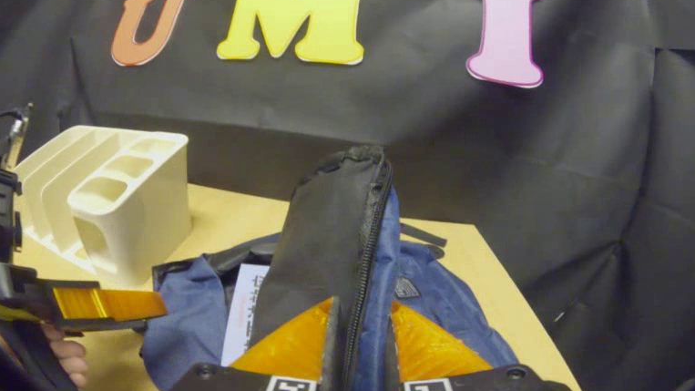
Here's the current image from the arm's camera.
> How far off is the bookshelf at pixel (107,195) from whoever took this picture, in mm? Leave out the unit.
335
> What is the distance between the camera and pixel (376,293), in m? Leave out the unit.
0.123
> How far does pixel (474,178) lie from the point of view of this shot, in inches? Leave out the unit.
24.7
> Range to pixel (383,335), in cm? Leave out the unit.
10.2
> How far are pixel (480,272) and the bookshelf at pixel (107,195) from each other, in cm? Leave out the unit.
64.4
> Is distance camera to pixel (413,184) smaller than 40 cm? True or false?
false
